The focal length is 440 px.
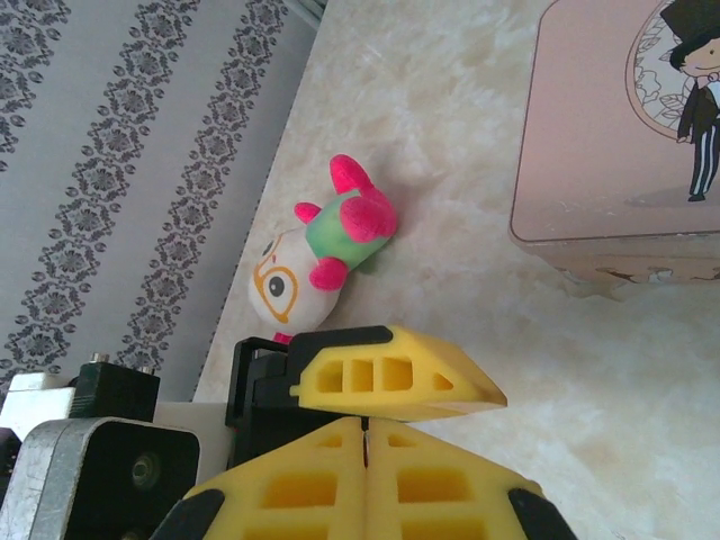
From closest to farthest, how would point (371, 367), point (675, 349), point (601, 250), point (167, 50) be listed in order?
point (371, 367), point (601, 250), point (675, 349), point (167, 50)

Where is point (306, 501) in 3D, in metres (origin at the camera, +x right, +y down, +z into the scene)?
(-0.009, 0.037, 0.072)

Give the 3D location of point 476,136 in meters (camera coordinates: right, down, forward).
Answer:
(0.112, -0.133, 0.424)

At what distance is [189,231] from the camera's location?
27.48 inches

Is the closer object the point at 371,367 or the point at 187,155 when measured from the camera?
the point at 371,367

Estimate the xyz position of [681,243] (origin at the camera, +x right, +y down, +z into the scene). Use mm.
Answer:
(153, -15, 209)

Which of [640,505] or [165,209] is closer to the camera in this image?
[640,505]

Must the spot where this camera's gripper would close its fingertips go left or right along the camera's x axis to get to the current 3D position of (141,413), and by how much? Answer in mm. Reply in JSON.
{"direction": "left", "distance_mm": 65}

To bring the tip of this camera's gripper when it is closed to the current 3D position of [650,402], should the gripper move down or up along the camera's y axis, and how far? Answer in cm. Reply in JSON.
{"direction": "down", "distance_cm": 4.2}

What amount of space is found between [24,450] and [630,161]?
278 mm

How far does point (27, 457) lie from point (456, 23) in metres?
0.538

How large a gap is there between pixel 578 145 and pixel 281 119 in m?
0.619

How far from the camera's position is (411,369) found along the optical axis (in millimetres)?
141

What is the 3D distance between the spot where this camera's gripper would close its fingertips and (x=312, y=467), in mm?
24

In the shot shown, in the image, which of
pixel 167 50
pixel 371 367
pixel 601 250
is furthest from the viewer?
pixel 167 50

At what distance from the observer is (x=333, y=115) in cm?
61.8

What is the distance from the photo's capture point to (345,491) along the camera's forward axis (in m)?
0.064

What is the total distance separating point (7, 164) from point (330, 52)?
18.19 inches

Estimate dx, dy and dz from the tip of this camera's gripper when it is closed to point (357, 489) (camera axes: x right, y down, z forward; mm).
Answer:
(-1, -4, -29)

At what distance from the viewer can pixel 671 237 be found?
8.25 inches

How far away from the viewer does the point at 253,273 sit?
484mm

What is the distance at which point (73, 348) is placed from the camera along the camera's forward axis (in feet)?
2.003

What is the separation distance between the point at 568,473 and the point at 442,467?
10.53 inches

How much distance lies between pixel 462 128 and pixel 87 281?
0.535 meters

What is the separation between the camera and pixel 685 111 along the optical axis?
0.220m

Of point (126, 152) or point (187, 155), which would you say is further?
point (187, 155)

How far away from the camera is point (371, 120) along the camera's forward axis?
1.807 ft
